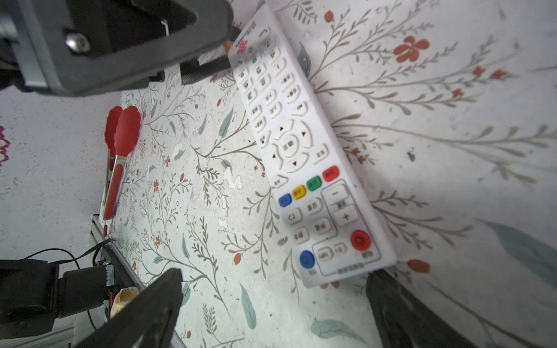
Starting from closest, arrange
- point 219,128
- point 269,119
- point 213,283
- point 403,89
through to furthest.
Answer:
point 403,89
point 269,119
point 213,283
point 219,128

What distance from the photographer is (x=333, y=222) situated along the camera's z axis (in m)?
0.10

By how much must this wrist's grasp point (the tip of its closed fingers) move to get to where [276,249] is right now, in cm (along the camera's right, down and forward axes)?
(0.1, 0.4, 4.4)

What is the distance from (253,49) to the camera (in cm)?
15.1

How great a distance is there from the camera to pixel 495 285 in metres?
0.07

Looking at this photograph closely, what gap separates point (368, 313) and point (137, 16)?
225 millimetres

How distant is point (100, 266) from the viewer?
0.33 metres

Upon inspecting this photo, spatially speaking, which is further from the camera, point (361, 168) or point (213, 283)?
point (213, 283)

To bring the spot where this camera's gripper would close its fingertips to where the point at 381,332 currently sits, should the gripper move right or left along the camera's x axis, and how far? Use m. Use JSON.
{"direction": "right", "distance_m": 0.047}

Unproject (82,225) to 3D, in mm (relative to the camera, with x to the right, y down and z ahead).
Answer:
(-547, 150, 549)

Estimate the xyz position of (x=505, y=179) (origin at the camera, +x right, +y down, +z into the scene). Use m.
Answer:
(0.088, 0.004, 0.075)

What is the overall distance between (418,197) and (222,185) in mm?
154

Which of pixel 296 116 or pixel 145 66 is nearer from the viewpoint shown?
pixel 145 66

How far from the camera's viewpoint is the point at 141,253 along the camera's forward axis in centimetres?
29.8

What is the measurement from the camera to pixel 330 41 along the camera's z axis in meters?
0.13

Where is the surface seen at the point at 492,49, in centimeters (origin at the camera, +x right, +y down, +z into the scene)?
(9.1, -4.7, 8.1)

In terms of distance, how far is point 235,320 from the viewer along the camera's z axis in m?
0.15

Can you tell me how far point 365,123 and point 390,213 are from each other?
0.05m

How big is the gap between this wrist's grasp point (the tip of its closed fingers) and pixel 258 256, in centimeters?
5.7

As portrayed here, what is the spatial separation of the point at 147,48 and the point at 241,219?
12.3cm

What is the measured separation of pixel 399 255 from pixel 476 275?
0.03 meters

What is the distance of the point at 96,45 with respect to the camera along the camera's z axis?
0.09 m

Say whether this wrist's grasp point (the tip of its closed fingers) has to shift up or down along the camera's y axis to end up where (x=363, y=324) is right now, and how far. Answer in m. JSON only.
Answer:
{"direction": "down", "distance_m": 0.024}

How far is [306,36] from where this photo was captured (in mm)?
146

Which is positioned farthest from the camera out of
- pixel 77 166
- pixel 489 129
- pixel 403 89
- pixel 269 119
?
pixel 77 166

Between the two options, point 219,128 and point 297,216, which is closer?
point 297,216

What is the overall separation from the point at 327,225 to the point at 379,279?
0.03 metres
